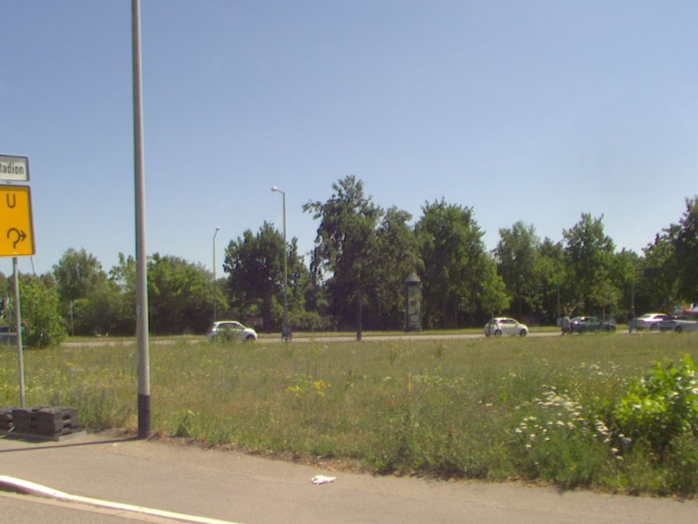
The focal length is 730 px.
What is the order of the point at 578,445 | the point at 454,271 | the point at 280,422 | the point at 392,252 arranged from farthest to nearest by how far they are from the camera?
the point at 454,271
the point at 392,252
the point at 280,422
the point at 578,445

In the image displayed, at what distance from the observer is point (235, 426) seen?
8810 millimetres

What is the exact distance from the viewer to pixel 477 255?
3028 inches

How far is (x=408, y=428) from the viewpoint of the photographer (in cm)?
832

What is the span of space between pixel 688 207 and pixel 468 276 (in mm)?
23613

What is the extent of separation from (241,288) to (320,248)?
25243 millimetres

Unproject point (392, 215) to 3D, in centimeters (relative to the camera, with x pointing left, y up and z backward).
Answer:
(-282, 296, -4930)

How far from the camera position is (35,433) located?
882 cm

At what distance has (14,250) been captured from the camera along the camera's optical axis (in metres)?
9.23

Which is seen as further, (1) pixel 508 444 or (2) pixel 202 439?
(2) pixel 202 439

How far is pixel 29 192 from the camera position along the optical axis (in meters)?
9.46

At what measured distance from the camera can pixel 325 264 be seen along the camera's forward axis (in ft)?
159

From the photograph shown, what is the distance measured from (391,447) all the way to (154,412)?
11.5 feet

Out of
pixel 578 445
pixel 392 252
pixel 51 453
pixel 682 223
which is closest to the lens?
pixel 578 445

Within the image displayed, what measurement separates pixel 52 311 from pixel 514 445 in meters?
31.5

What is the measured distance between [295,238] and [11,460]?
2643 inches

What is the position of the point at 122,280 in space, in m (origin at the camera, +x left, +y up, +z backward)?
(23.00, -1.81, -72.38)

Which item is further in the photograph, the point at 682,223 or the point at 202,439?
the point at 682,223

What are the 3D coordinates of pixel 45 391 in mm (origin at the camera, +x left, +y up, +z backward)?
(5120, -2088, -11807)

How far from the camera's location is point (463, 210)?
79.2 metres

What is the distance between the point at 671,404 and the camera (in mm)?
6702

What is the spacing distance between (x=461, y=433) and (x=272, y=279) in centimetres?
6552

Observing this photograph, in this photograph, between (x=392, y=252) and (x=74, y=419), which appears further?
(x=392, y=252)
